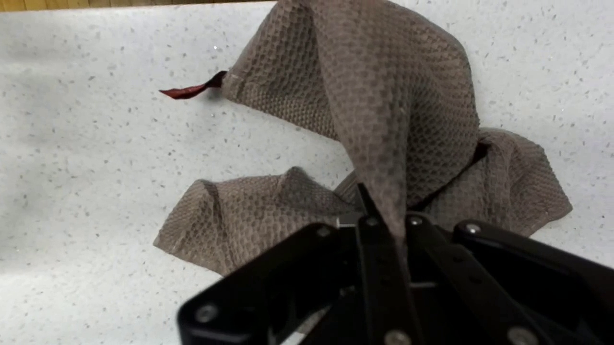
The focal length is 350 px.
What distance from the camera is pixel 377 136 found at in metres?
0.14

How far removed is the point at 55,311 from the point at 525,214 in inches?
13.56

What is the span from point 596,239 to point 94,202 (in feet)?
1.21

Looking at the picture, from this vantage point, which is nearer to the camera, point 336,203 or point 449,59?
point 449,59

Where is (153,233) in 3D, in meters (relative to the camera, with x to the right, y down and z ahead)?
(-0.112, 0.046, 0.250)

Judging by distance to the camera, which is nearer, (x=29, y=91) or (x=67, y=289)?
(x=29, y=91)

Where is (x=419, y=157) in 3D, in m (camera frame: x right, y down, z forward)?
(0.057, -0.006, 0.182)

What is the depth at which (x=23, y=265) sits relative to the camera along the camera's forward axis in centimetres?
25.3

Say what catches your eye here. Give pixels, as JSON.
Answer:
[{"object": "towel", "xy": [399, 91]}]

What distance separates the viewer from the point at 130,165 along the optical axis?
0.776ft

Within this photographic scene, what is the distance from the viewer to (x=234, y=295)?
0.300 feet

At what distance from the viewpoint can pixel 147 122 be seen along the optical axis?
23.0 cm

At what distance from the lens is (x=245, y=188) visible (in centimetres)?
23.3

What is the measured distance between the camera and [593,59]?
0.23 metres

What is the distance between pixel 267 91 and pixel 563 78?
0.20 m

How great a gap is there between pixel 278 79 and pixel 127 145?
0.11 meters

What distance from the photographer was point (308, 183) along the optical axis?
0.24 meters

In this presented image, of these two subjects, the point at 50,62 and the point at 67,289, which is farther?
the point at 67,289
